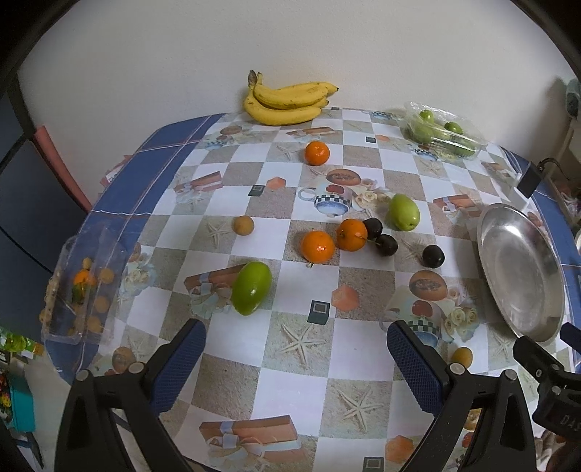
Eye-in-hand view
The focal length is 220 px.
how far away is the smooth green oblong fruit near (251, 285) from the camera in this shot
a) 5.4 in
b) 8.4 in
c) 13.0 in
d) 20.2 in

b

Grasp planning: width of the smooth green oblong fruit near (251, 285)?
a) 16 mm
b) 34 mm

b

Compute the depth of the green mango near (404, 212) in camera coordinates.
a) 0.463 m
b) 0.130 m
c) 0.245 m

c

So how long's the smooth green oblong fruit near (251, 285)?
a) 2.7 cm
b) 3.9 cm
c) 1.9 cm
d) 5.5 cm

d

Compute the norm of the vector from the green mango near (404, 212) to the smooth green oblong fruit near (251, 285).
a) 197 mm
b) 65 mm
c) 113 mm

a

